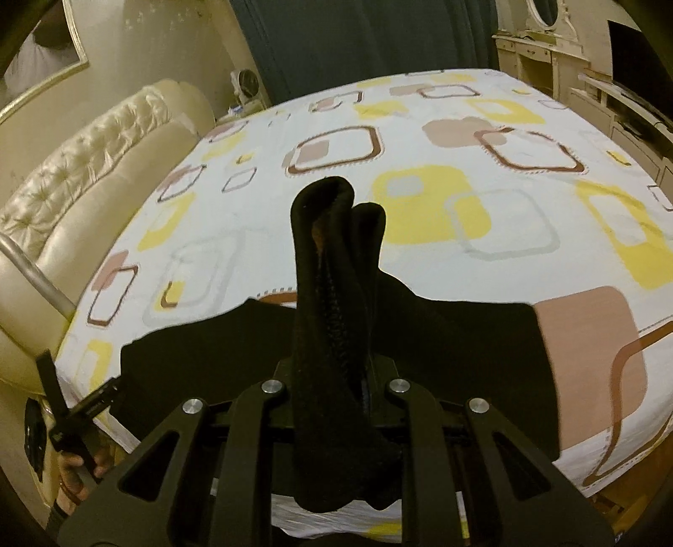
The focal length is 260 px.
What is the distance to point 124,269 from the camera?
596 mm

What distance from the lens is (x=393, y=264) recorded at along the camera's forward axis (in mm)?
329

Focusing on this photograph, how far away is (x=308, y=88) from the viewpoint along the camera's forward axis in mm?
2251

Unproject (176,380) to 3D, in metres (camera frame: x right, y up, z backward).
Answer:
(-0.224, -0.155, -0.290)

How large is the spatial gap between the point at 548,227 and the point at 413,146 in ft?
1.13

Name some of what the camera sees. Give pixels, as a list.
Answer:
- cream tufted headboard [84,168]
- pants [332,294]

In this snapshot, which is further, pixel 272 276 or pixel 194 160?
pixel 194 160

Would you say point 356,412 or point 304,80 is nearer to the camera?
point 356,412

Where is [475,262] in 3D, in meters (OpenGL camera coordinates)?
(0.176, 0.010, -0.291)

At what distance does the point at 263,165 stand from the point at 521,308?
0.70 metres

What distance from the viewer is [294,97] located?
92.17 inches

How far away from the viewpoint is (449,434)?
2.40 inches

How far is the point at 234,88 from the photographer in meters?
1.91

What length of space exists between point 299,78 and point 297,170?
7.892ft

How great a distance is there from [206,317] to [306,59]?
109.46 inches

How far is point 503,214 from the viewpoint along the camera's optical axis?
1.055 feet

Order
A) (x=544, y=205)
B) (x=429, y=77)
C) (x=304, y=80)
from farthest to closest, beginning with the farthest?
(x=304, y=80) → (x=429, y=77) → (x=544, y=205)

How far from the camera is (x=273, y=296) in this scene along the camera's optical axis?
35.4 cm
